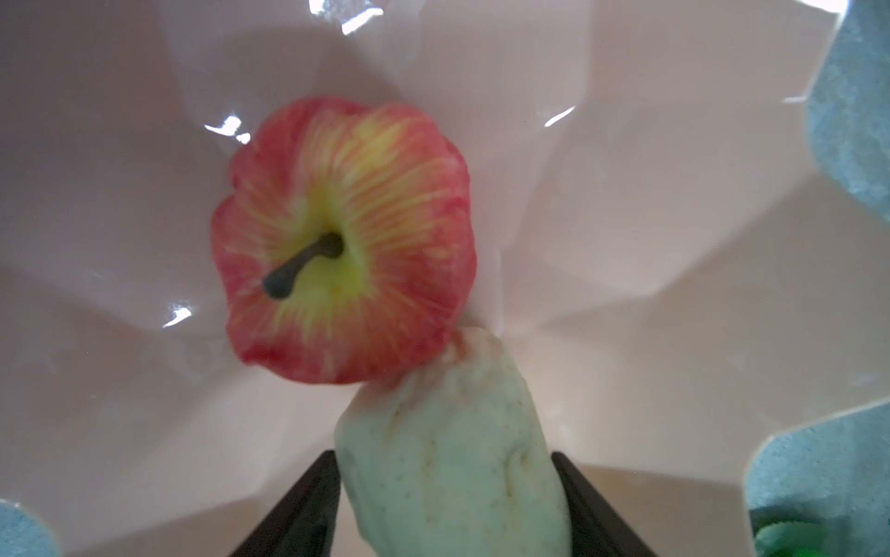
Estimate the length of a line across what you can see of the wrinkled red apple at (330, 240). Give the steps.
True span ≈ 5.3 cm
Edge pixels: (213, 251), (471, 228)
Span in the image = √((471 - 213)² + (251 - 228)²) = 259 px
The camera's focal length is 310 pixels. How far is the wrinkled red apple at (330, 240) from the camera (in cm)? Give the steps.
Depth = focal length · true span / span in the image = 310 · 5.3 / 259 = 6.3 cm
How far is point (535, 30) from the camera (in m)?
0.089
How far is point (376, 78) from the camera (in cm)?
10.0
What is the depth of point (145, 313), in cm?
10.4
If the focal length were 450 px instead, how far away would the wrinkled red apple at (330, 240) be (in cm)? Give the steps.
Depth = focal length · true span / span in the image = 450 · 5.3 / 259 = 9.2 cm
